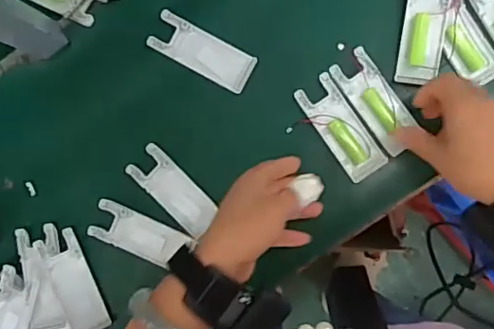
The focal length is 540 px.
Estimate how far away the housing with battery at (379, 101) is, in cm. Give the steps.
Endpoints: (335, 64), (400, 154)
True size ~ 10.7 cm
Size in the image = sqrt((400 - 335)**2 + (154 - 64)**2) = 111 px
Depth = focal length * true size / size in the image = 540 * 10.7 / 111 = 52.1 cm
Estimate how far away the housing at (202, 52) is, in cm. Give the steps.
Endpoints: (159, 16), (254, 67)
True size ~ 10.8 cm
Size in the image = sqrt((254 - 159)**2 + (67 - 16)**2) = 108 px
Depth = focal length * true size / size in the image = 540 * 10.8 / 108 = 54.0 cm
